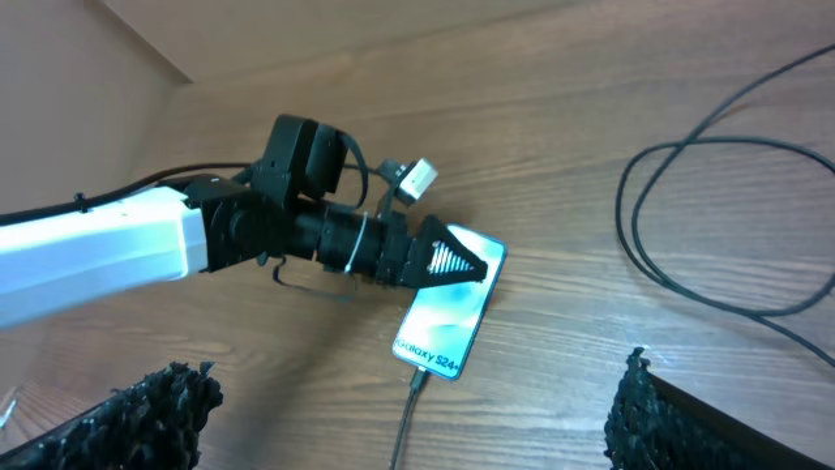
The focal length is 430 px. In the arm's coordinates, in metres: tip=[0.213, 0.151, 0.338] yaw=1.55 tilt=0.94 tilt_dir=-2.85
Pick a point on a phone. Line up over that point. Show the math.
Phone: pixel (439, 328)
Where the gripper would land: (562, 424)
Offset right in the picture ≈ -0.115 m
Offset up in the picture ≈ 0.096 m
Picture right, in the arm's axes = (cos(yaw), sin(yaw)) = (cos(1.55), sin(1.55)) = (0.021, 1.000)
Picture up, in the arm's axes = (-sin(yaw), cos(yaw)) = (-1.000, 0.021)
Move = offset right × picture right + offset up × picture up = -0.115 × (0.021, 1.000) + 0.096 × (-1.000, 0.021) = (-0.098, -0.113) m
New position = tip + move = (0.213, 0.151) + (-0.098, -0.113) = (0.115, 0.038) m
Distance to move = √((-0.098)² + (-0.113)²) = 0.150 m
Lined up to begin with (within 0.02 m)? 0.150 ≥ 0.02, so no
